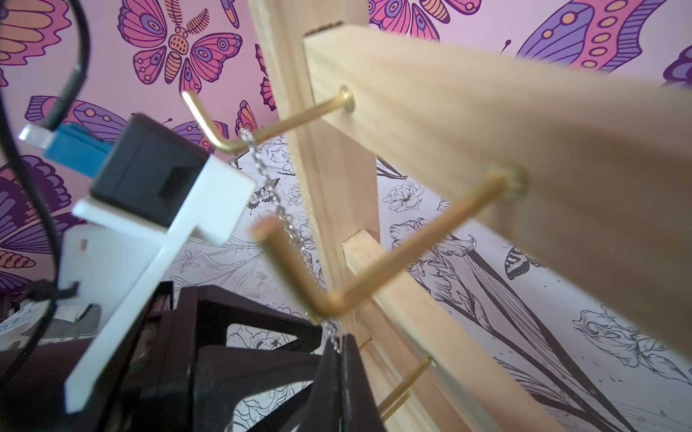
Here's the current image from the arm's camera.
- Along the direction of approach, how far does the gold hook at pixel (342, 101) lie ahead of the tips?
- 0.9 in
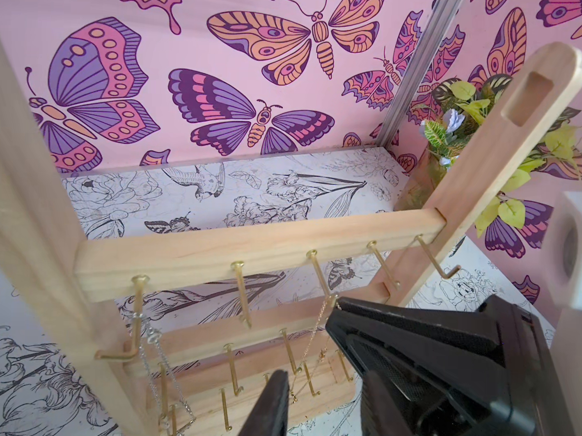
- Along the direction of approach, how far does the wooden stand at pixel (67, 272) lie ahead of the tips?
- 0.8 in
